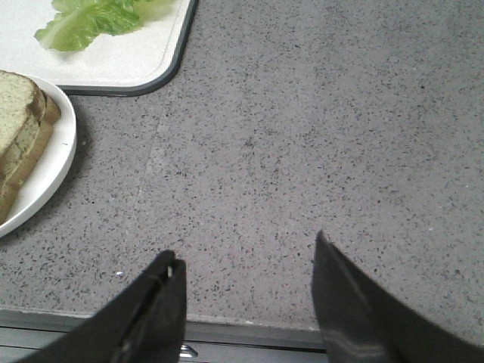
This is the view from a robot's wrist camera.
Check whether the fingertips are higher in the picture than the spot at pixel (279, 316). Yes.
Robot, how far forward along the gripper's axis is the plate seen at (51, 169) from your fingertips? The plate seen at (51, 169) is 19.2 centimeters ahead.
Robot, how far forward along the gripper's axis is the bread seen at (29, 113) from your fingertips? The bread seen at (29, 113) is 19.7 centimeters ahead.
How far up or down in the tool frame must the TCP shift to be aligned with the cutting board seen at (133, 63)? For the arm to point straight at the cutting board seen at (133, 63), its up/down shift in the gripper's frame is 4.1 centimeters up.
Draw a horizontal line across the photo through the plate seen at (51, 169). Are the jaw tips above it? No.
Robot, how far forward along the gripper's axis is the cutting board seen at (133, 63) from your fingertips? The cutting board seen at (133, 63) is 29.0 centimeters ahead.
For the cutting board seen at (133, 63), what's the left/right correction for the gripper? Around 11.1 centimeters to the left.
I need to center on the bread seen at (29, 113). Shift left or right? The bread seen at (29, 113)? left.
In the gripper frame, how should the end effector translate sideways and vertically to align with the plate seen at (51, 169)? The sideways and vertical offset from the gripper's axis to the plate seen at (51, 169) is 16.0 centimeters to the left and 3.6 centimeters down.
